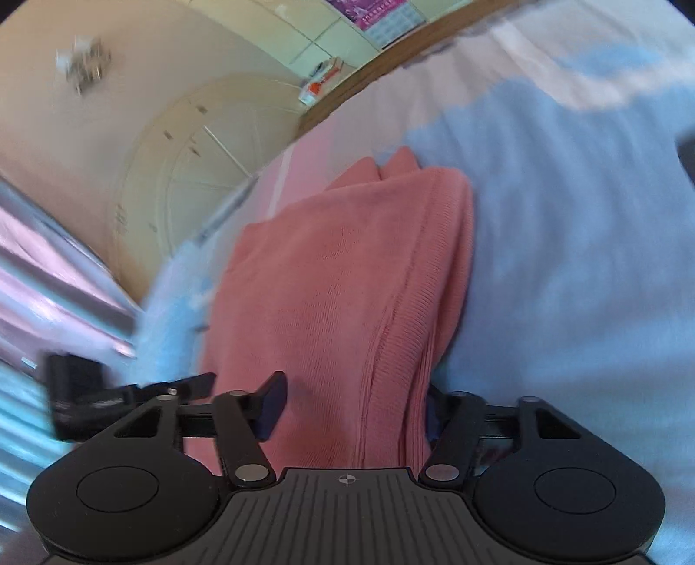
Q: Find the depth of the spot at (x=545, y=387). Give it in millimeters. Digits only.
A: 100
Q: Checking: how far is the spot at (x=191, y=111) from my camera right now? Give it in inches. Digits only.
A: 52.6
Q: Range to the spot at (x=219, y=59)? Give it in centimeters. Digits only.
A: 155.4
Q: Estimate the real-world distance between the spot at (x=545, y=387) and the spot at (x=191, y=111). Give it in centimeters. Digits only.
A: 182.1
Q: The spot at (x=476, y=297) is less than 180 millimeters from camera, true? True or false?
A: True
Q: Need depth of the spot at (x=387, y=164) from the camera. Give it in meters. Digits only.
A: 0.208
